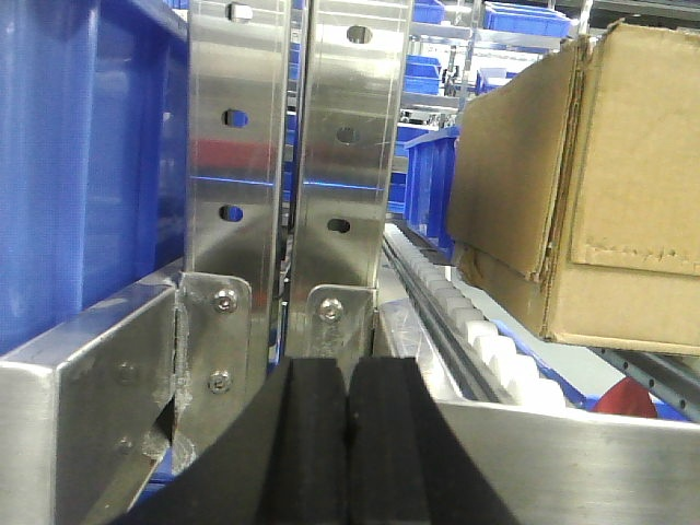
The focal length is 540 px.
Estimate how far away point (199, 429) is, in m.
0.265
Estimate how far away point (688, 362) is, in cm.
36.4
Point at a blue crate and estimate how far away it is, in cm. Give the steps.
Pixel: (431, 152)
Opposite edges: (427, 237), (432, 133)
Size in the image = √((432 - 427)² + (237 - 133)²) = 104 px
Physical size ≈ 15.1 cm
Distance = focal length × physical size / size in the image = 540 × 15.1 / 104 = 78.4 cm
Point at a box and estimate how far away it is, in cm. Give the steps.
Pixel: (574, 213)
Opposite edges: (574, 43), (574, 342)
Size in the image = 342 - 43 = 299 px
Physical size ≈ 18.3 cm
Distance = focal length × physical size / size in the image = 540 × 18.3 / 299 = 33.1 cm
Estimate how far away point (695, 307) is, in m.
0.339
